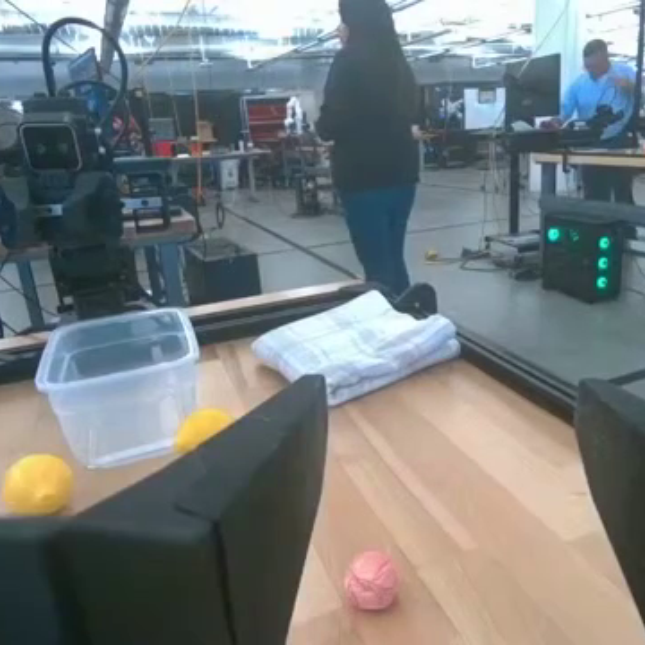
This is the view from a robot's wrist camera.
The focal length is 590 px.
gripper to the lemon at (40, 475) move?? left right up down fwd back
(Unit: cm) -> 26.0 cm left, 18.8 cm down, 24.7 cm forward.
